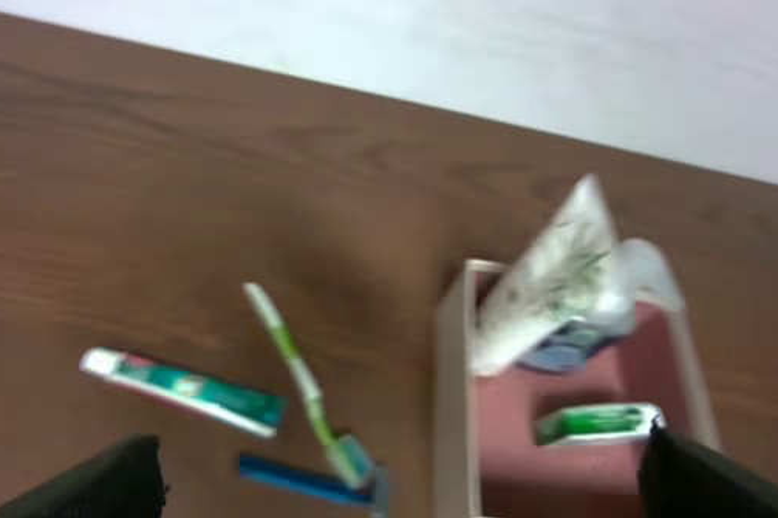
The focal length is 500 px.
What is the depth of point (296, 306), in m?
0.446
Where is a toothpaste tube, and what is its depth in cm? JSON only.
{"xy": [249, 408], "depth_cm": 38.2}
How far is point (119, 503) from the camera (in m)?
0.081
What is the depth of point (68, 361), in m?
0.380
